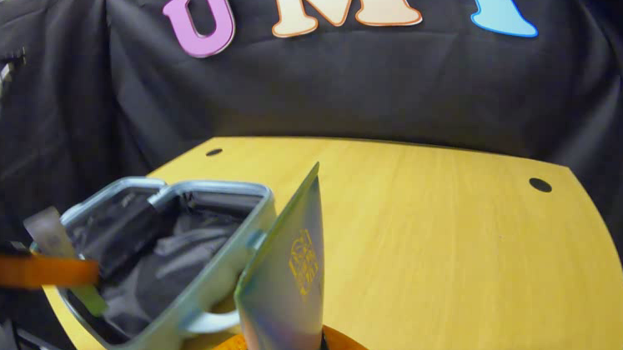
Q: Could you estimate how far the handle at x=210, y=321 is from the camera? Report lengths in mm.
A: 223 millimetres
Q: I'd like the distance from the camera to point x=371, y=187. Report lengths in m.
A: 0.505 metres
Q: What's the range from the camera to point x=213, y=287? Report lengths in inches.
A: 10.3 inches
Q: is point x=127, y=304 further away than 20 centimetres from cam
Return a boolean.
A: true
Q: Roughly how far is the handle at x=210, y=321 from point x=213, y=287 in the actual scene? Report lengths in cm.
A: 4.8 centimetres
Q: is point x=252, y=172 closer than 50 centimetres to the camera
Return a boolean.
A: false
